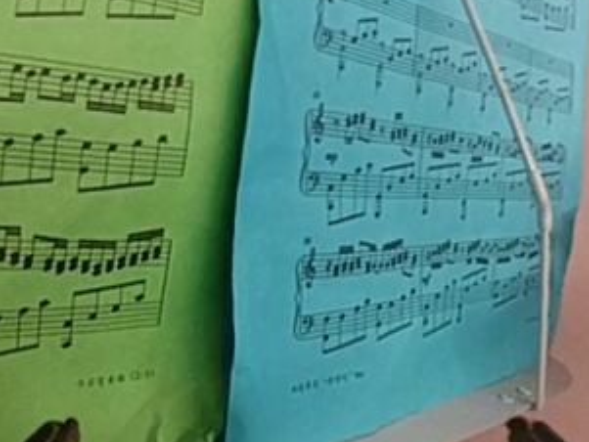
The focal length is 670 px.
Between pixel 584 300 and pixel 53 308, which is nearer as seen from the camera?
pixel 53 308

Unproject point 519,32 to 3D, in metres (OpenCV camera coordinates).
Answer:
(0.091, -0.074, 0.249)

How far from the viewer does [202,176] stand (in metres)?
0.166

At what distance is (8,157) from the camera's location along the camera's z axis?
0.438ft

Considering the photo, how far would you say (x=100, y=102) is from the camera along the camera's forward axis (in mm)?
144

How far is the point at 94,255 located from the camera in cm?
15.1

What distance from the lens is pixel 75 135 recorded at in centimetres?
14.2

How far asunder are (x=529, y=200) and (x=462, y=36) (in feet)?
0.262

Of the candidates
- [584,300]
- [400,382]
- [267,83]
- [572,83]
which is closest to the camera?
[267,83]

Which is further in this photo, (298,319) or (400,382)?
(400,382)

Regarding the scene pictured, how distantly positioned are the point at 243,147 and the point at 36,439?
0.101 meters

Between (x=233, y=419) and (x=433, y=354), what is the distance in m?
0.087

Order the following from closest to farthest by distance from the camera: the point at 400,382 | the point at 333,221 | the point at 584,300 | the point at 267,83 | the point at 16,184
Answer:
the point at 16,184, the point at 267,83, the point at 333,221, the point at 400,382, the point at 584,300

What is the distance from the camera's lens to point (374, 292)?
0.206 meters

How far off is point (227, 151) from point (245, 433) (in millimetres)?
76

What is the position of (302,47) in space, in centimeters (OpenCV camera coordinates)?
(0.2, -4.7, 17.6)

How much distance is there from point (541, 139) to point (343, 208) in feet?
0.390

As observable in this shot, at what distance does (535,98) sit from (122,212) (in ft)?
0.600

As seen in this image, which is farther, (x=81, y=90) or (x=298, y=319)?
(x=298, y=319)

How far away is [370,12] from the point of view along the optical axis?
0.632ft

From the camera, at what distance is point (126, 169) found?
0.151 m

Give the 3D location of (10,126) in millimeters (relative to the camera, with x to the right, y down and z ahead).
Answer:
(-61, -19, 133)

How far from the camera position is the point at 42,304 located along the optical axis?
145 millimetres
